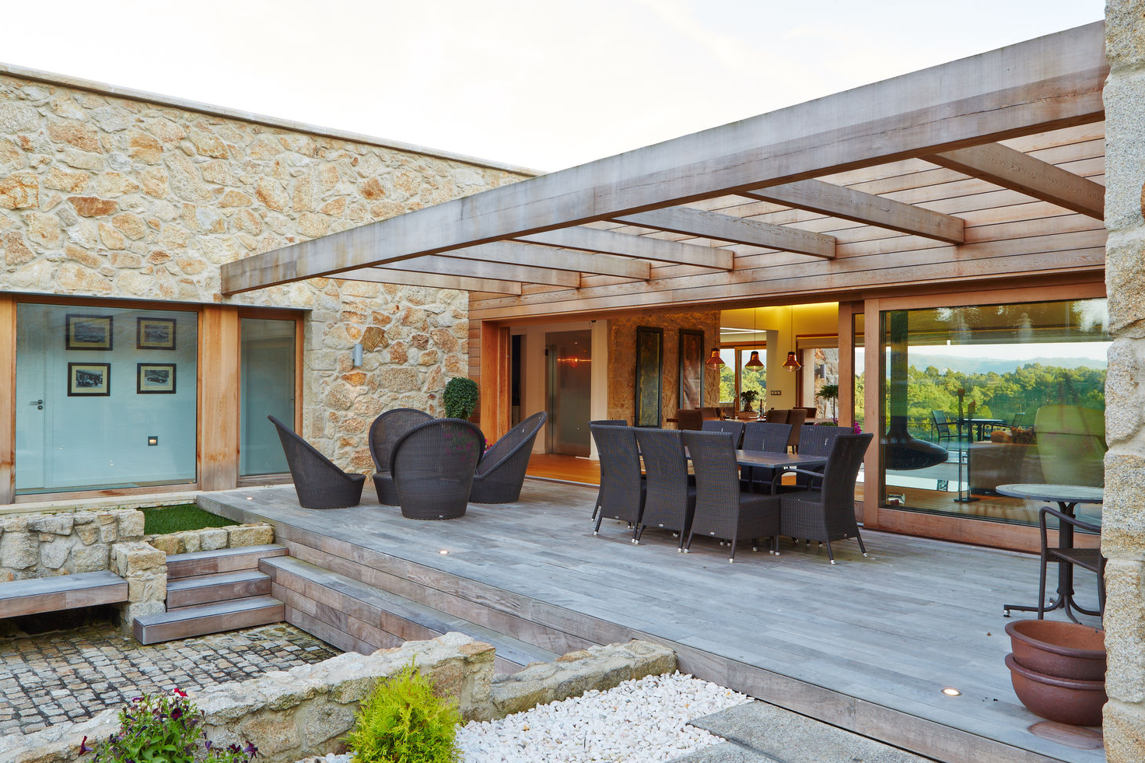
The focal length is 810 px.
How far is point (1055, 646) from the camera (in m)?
2.797
